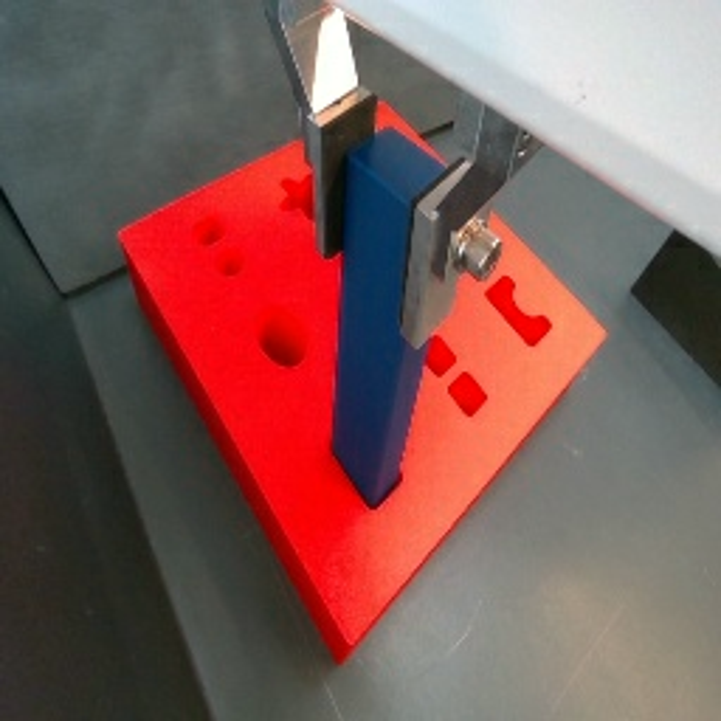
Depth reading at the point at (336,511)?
22.1 cm

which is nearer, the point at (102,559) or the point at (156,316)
the point at (102,559)

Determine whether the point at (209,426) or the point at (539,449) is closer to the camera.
the point at (209,426)

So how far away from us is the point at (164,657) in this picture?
20.9 cm

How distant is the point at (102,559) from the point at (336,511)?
11.0 cm

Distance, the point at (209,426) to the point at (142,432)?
4.6 cm

